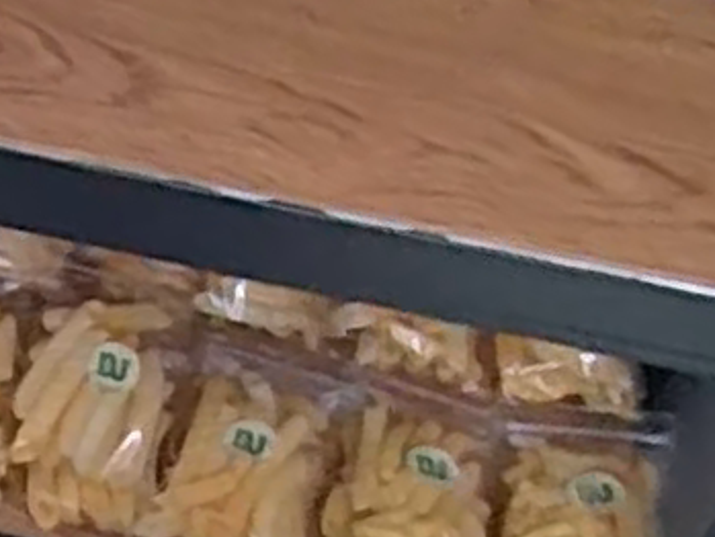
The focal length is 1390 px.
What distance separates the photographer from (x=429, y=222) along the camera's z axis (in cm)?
51.8

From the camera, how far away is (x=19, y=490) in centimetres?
79.1

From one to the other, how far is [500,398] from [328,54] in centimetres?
37.4

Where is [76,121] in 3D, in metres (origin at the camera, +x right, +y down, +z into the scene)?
(-0.105, -0.055, 0.514)

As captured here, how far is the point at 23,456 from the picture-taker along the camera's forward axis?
76.3 cm

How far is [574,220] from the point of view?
0.529 meters

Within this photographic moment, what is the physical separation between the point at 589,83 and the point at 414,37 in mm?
71

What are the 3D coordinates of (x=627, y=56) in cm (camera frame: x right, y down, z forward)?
(10.8, -8.6, 58.2)

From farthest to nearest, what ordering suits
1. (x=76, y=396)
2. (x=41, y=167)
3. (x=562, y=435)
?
1. (x=562, y=435)
2. (x=76, y=396)
3. (x=41, y=167)

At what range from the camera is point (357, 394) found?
863 millimetres

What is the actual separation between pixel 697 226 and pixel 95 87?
230 millimetres

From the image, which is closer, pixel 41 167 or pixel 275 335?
pixel 41 167

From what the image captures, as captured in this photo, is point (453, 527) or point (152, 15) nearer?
point (152, 15)

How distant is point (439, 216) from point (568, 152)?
63 mm

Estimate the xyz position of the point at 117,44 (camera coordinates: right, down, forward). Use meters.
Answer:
(-0.094, -0.089, 0.540)

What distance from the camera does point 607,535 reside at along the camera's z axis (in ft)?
2.588

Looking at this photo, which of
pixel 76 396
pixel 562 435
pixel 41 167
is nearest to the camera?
pixel 41 167

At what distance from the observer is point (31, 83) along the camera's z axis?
52.1 cm

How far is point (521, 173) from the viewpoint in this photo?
539mm

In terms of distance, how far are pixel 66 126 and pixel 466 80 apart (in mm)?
162

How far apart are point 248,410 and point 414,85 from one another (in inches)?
11.65

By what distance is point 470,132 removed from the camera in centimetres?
54.9
